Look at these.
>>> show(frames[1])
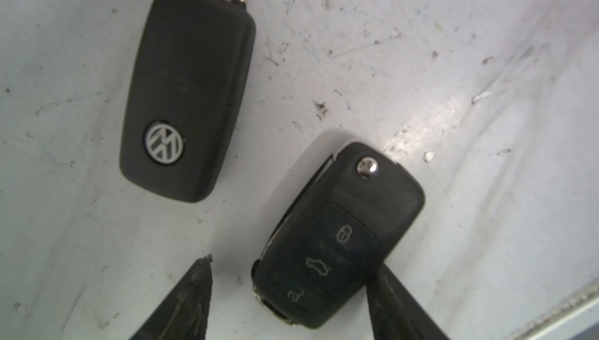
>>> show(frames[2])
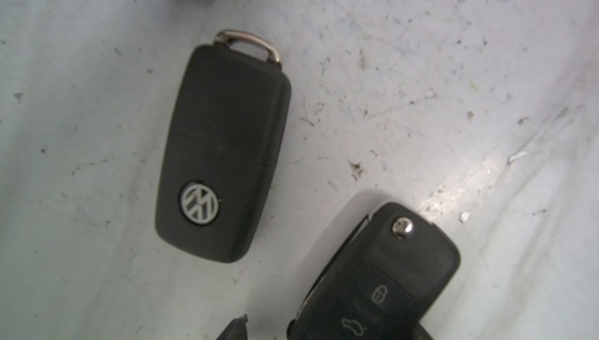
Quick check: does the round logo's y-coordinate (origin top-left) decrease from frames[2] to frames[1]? yes
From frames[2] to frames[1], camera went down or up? down
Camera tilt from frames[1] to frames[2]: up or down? up
